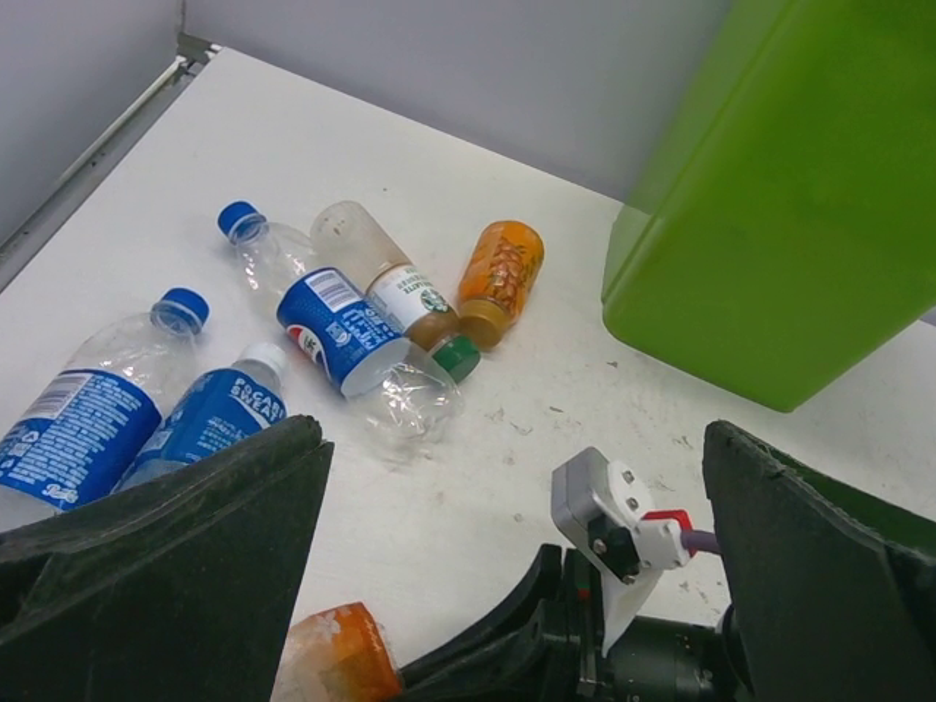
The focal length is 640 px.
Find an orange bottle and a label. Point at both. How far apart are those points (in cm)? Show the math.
Orange bottle: pixel (503, 266), depth ≈ 52.5 cm
Label: pixel (65, 452), depth ≈ 30.7 cm
Offset across the image ≈ 23.9 cm
Depth offset = 52.5 - 30.7 = 21.8 cm
Straight-line distance = √(offset across the image² + depth offset²) = √(23.9² + 21.8²) = 32.3 cm
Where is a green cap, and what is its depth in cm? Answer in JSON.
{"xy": [457, 354], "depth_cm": 47.1}
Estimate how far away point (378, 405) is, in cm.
42.8
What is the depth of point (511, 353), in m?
0.549
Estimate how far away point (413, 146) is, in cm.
68.6
